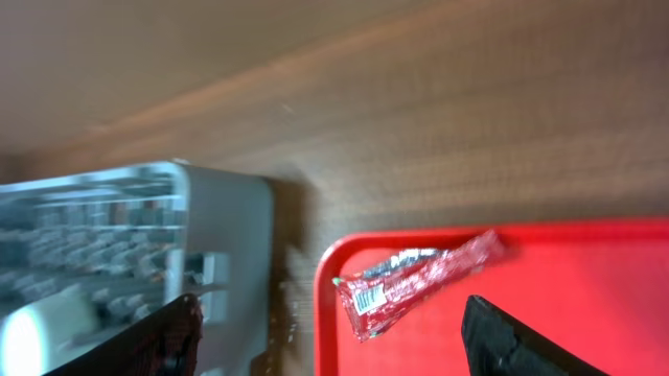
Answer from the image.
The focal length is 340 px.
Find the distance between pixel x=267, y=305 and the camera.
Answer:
318 mm
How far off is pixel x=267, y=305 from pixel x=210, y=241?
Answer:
92 mm
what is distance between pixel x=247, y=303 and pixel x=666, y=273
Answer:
290 mm
